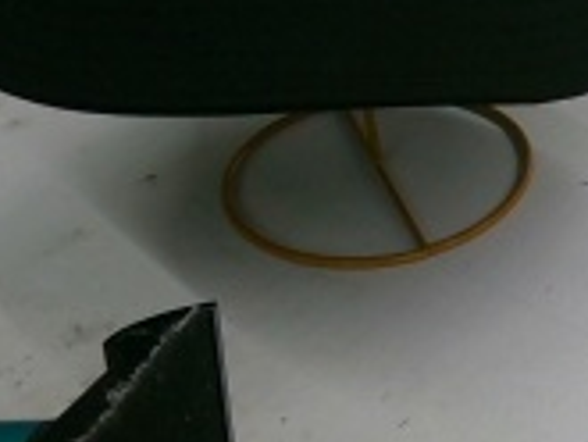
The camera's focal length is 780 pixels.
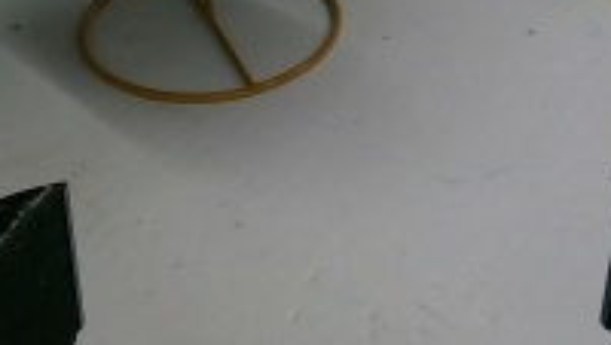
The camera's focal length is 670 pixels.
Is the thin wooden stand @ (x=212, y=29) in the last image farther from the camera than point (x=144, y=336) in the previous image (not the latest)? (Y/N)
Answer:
Y
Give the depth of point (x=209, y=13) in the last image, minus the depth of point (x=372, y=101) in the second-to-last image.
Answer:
0.156 metres
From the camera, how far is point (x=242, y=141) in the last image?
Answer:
Approximately 0.326 metres
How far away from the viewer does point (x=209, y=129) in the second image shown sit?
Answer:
Approximately 0.332 metres
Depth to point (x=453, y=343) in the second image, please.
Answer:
Approximately 0.246 metres
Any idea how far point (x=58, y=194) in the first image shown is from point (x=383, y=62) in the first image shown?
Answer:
Approximately 0.245 metres
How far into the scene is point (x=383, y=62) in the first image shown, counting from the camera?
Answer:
Approximately 0.250 metres
